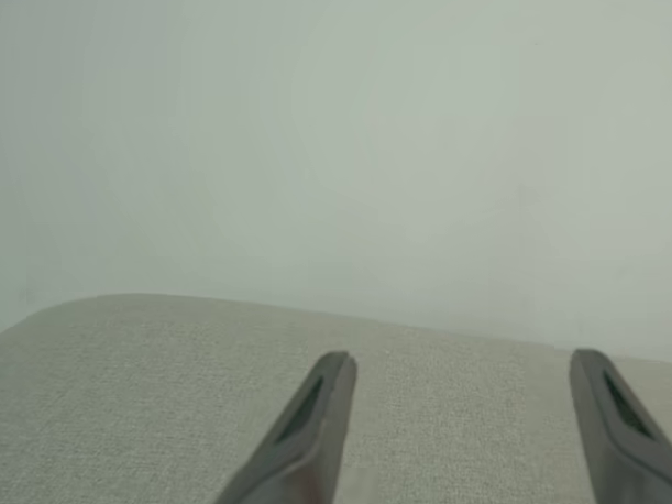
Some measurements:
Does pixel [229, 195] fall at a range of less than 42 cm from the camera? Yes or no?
No
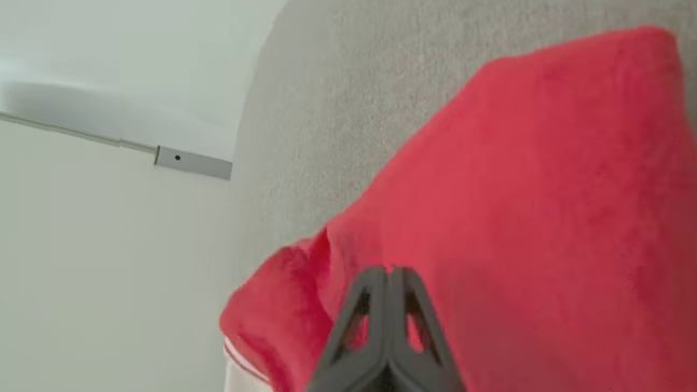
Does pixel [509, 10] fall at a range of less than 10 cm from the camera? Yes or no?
No
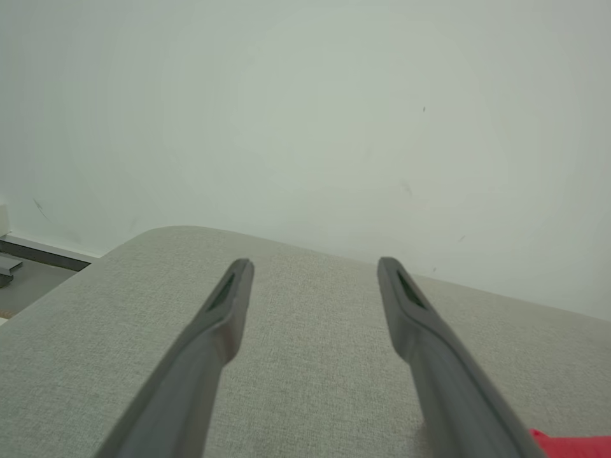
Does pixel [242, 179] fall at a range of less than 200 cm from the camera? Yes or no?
Yes
